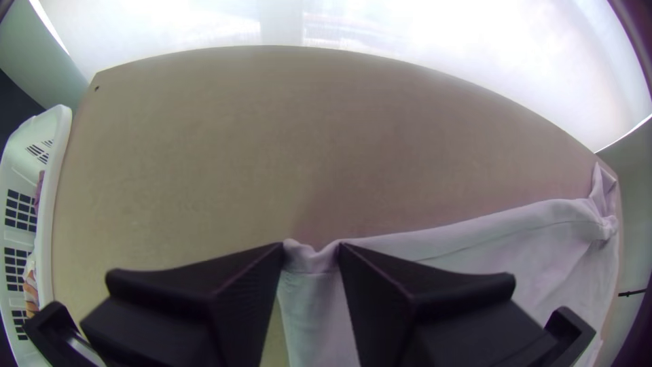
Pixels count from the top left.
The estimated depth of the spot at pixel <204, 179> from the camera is 5.2 inches.
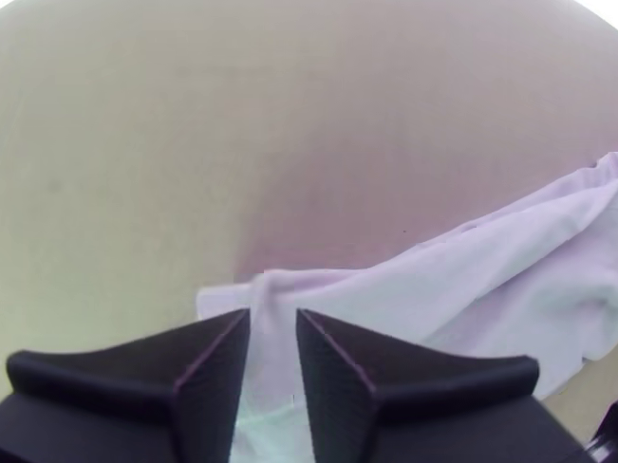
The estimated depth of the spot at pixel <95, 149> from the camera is 6.5 inches.
